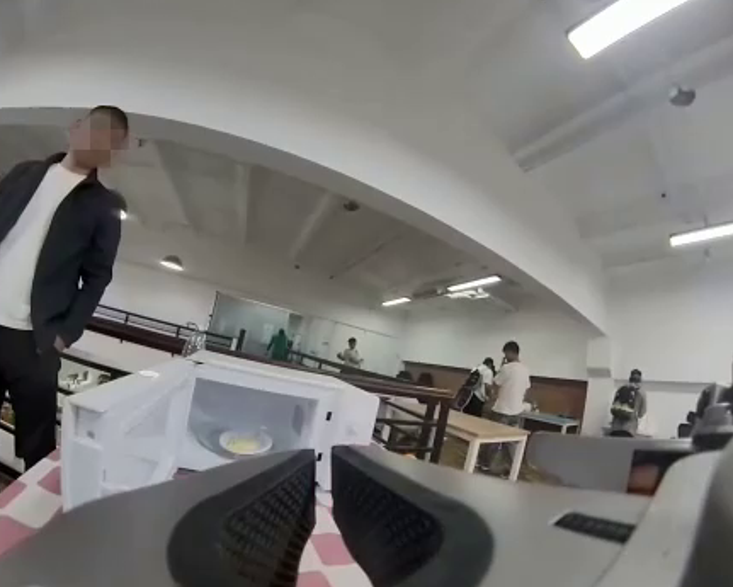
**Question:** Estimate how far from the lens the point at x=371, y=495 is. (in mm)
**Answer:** 74 mm from the camera.

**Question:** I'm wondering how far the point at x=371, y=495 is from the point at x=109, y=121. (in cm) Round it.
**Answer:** Looks like 116 cm.

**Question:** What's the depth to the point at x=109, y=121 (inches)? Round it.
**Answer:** Roughly 20 in from the viewpoint.

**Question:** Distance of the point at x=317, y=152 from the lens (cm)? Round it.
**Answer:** It's about 145 cm away.

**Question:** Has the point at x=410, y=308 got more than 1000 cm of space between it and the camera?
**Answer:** No

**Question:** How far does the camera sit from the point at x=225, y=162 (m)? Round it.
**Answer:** 2.75 m, roughly.

